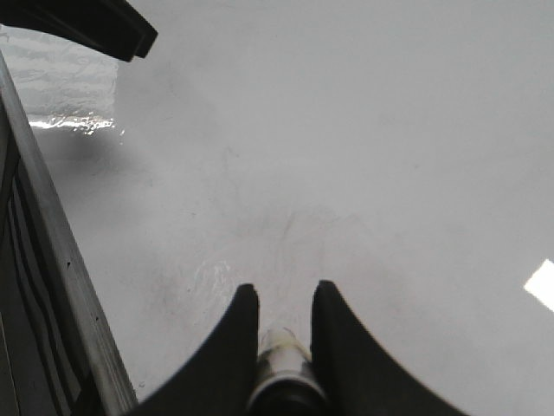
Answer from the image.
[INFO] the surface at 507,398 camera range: 0.220 meters.
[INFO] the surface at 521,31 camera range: 0.350 meters.
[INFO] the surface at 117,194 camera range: 0.387 meters.
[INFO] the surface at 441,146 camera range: 0.312 meters.
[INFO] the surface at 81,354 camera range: 0.312 meters.
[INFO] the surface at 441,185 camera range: 0.296 meters.
